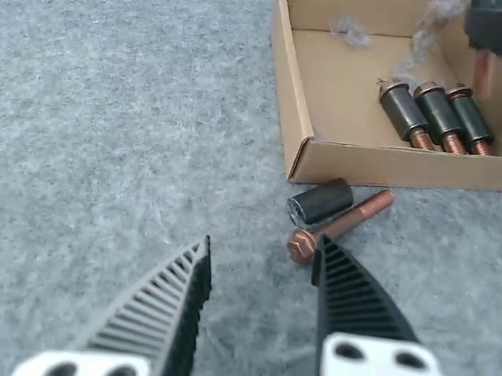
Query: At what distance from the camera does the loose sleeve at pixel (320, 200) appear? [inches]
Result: Approximately 7.0 in
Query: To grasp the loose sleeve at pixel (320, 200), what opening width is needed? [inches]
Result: Approximately 0.6 in
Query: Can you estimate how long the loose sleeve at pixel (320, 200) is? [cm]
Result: Approximately 3.5 cm
